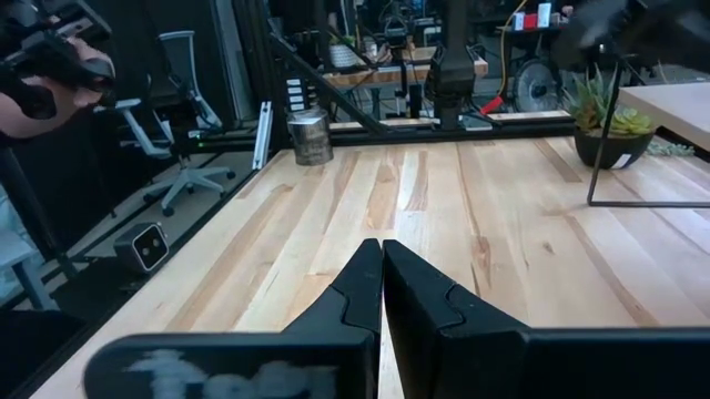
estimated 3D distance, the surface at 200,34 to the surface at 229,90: 582 mm
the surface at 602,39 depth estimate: 269 mm
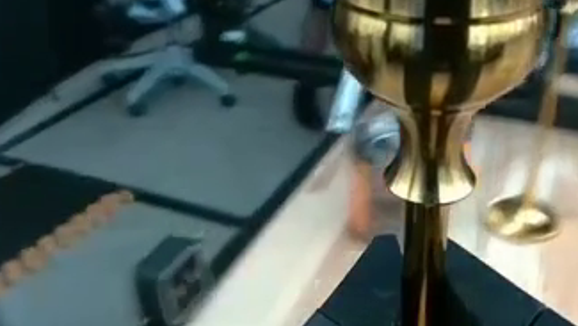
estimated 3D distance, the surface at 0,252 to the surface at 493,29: 2024 mm
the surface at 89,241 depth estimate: 1896 mm
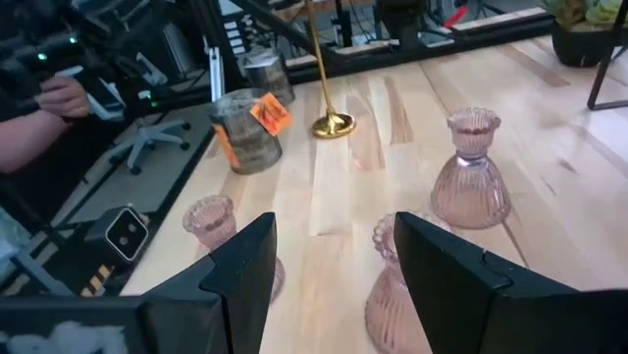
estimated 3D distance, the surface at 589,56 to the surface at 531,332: 552 mm
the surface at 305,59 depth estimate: 768 mm
